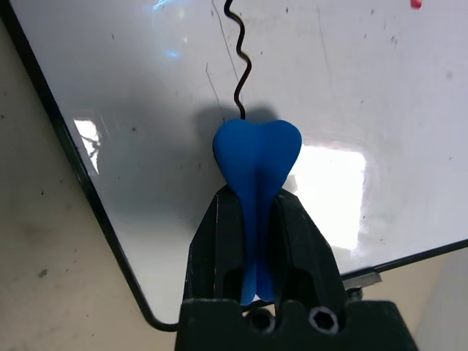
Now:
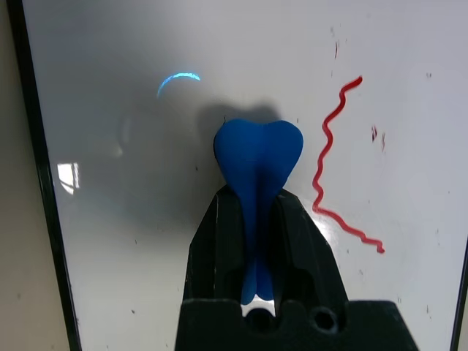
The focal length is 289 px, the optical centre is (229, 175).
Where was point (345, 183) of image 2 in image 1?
out of view
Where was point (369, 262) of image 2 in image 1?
[396, 30]
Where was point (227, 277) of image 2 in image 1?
on the gripper
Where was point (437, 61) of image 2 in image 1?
out of view
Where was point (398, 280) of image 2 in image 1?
[438, 51]
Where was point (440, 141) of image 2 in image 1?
out of view
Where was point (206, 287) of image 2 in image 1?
on the gripper
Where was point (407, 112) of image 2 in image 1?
out of view
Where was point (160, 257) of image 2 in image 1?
[140, 60]
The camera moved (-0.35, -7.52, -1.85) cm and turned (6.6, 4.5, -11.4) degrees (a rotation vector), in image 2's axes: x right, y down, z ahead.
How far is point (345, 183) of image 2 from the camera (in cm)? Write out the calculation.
Match in image 1: out of view, so can't triangulate
Estimated depth: about 13.4 cm
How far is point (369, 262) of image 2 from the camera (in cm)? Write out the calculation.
Match in image 1: (396, 30)
Lens distortion: small
With the camera's turn undone = (396, 30) rotated by (-6.6, -4.5, 11.4) degrees = (381, 105)
Parallax in y = 105 - 262 = -157 px
Pixels from centre = 105 - 175 = -70 px
Depth = (focal length * move down - pixels from centre * move ahead) / parallax = (289 * (-7.52) - (-70) * (-1.85)) / (-157) = (-2173.28 - 129.5) / (-157) = -2302.78 / (-157) = 14.7 cm
